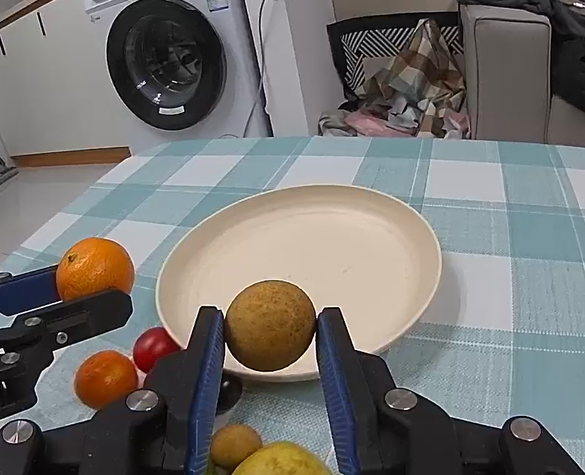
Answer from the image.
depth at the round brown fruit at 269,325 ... 11.2 centimetres
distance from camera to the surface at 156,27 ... 120.3 centimetres
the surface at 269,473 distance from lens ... 14.0 centimetres
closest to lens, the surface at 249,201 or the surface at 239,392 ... the surface at 239,392
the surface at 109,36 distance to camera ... 115.8 centimetres
